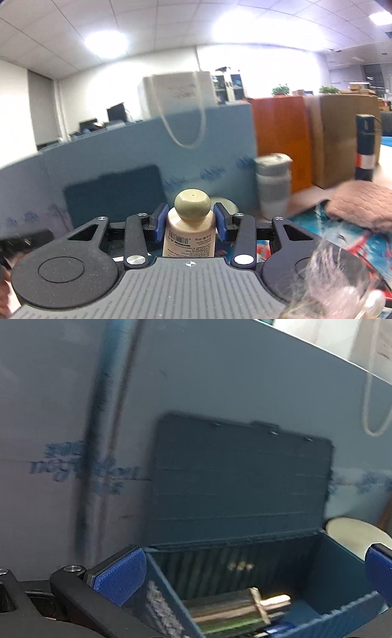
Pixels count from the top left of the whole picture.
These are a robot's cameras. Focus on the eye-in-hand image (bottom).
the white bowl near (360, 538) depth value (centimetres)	39.6
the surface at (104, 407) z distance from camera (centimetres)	23.2
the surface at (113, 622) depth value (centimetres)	7.5
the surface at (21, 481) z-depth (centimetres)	23.5
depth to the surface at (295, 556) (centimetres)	34.3
